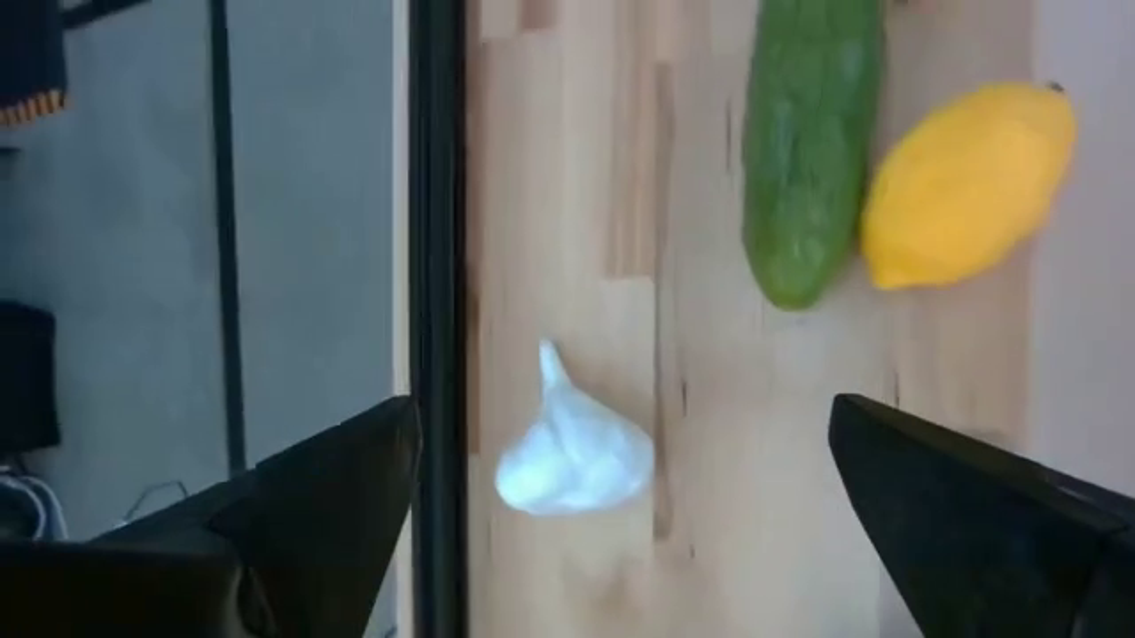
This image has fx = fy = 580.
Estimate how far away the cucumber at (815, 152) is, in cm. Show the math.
Actual size ≈ 4.0 cm
Edges: (744, 144), (867, 159)
Apparent size = sqrt((867 - 744)^2 + (159 - 144)^2) = 124 px
Depth = focal length * actual size / apparent size = 580 * 4.0 / 124 = 18.7 cm
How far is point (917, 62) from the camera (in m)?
0.203
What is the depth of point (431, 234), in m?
0.273
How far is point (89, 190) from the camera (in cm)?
184.2
